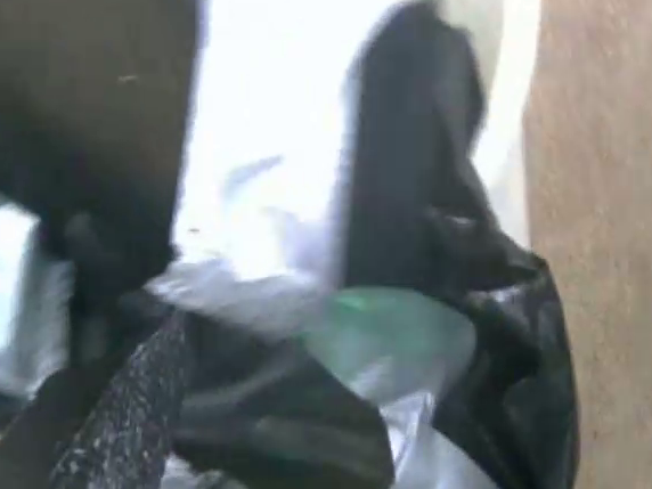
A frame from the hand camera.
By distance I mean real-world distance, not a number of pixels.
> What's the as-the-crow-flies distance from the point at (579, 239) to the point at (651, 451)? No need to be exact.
13 cm.
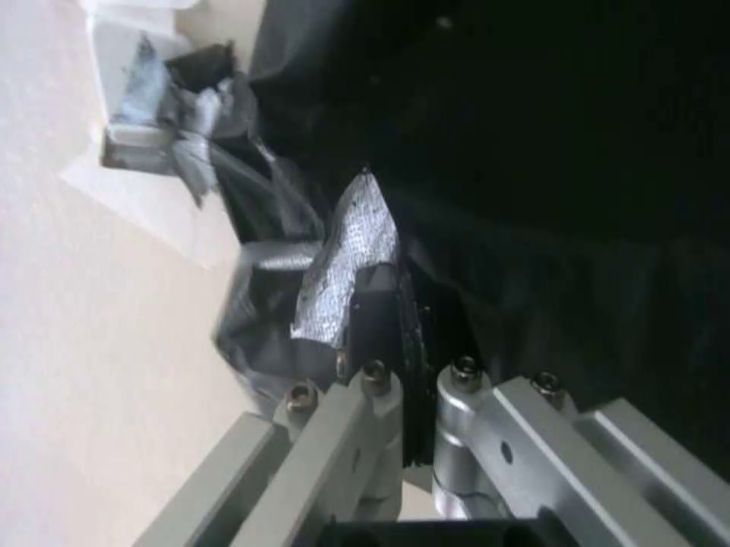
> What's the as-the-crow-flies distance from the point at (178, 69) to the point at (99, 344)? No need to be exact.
20 cm.
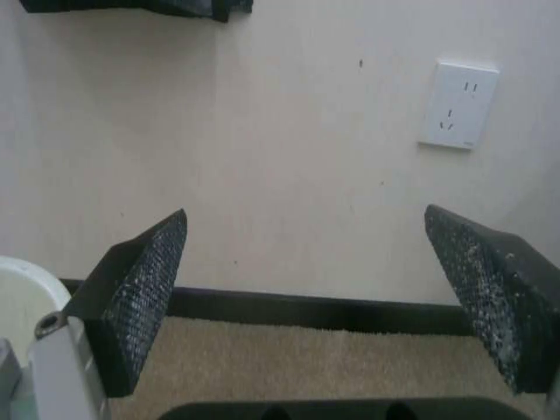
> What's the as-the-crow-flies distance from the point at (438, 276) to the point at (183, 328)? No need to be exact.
48 cm.
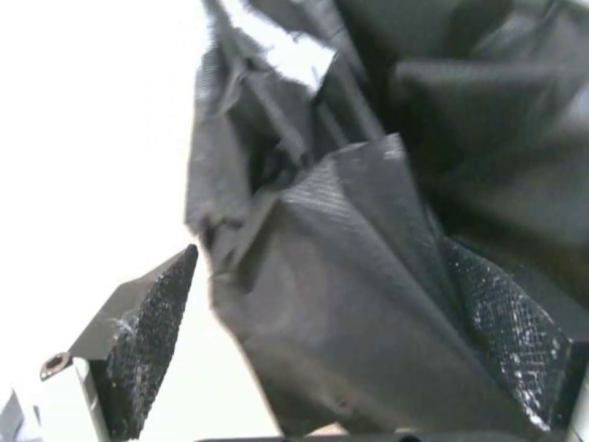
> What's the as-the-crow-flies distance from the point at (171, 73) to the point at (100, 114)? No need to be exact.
6 cm.
